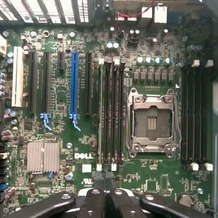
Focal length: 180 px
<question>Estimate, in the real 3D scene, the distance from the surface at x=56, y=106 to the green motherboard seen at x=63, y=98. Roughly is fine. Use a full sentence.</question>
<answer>The green motherboard seen at x=63, y=98 lies at a distance from the surface at x=56, y=106 of about 16 mm.</answer>
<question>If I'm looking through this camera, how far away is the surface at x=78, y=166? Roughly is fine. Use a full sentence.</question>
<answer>From the viewpoint of this photo, the surface at x=78, y=166 is 259 mm away.</answer>
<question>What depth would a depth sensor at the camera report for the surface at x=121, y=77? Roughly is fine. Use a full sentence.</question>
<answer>Measured from the camera, the surface at x=121, y=77 is 266 mm away.</answer>
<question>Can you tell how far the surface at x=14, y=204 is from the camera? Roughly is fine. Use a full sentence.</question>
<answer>The image puts the surface at x=14, y=204 at a depth of 249 mm.</answer>
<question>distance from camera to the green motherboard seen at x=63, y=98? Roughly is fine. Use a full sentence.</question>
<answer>The z-distance from the camera to the green motherboard seen at x=63, y=98 is 261 mm.</answer>
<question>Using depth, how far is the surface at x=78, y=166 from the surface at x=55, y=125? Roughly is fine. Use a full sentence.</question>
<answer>The direct distance between the surface at x=78, y=166 and the surface at x=55, y=125 works out to 69 mm.</answer>
